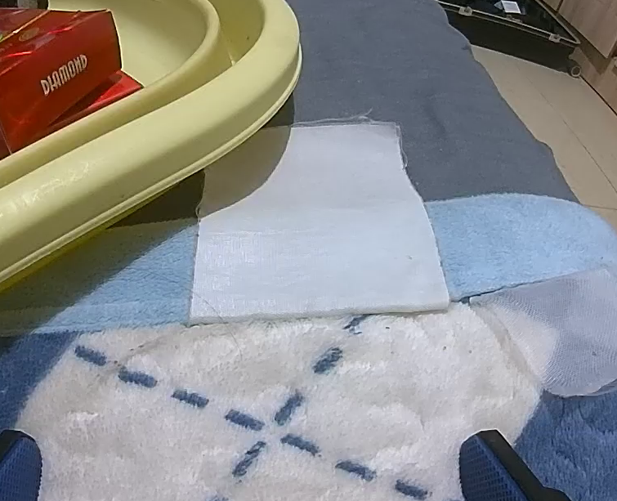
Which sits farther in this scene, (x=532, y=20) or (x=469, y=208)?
(x=532, y=20)

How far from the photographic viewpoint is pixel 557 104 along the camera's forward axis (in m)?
1.390

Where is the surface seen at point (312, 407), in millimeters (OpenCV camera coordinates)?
(1, 36, 115)

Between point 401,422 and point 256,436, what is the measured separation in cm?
3.4

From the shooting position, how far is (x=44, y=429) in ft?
0.333

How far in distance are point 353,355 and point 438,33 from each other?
8.75 inches

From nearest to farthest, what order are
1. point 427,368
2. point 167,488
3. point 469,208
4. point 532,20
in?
point 167,488 → point 427,368 → point 469,208 → point 532,20

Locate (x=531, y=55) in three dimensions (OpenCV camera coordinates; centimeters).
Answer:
(76.3, -66.1, 153.5)

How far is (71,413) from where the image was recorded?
10.6cm

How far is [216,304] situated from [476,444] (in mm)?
72

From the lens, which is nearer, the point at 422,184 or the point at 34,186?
the point at 34,186

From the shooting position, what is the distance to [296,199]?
159mm

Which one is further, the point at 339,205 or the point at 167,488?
the point at 339,205

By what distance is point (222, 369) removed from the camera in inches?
4.66

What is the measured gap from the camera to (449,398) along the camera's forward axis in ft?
0.400

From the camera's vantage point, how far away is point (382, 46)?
0.244 m

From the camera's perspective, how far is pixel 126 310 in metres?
0.124

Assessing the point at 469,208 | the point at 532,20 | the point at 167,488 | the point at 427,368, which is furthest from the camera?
the point at 532,20

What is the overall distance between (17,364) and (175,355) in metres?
0.040

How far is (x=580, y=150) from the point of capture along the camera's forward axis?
1.243 meters

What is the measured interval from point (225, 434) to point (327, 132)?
0.384 ft

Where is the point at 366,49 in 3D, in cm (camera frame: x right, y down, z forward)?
(3.0, -9.9, 23.9)

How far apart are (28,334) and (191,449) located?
52 millimetres
